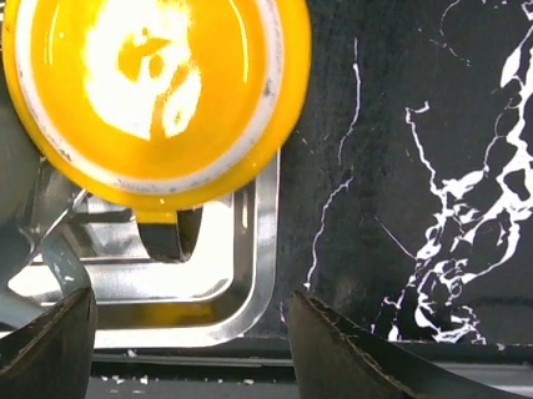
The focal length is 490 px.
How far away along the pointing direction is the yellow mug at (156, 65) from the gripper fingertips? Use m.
Around 0.031 m
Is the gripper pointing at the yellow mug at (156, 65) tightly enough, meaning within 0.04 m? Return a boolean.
False
